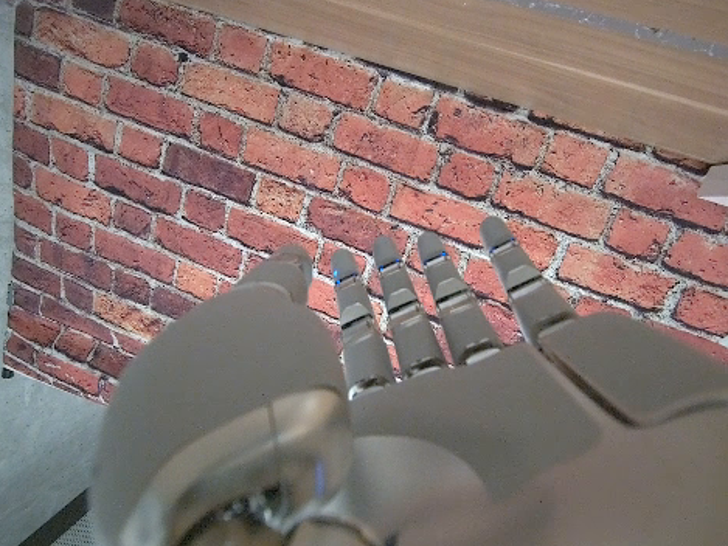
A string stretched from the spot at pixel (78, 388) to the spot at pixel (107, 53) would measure 69.6 centimeters.
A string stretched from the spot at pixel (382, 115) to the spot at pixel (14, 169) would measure 78.3 centimeters.
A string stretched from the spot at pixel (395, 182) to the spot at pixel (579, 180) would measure 29.1 centimeters.
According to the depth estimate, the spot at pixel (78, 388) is 85.4 centimeters from the camera.
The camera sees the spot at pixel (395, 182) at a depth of 59.7 centimeters.
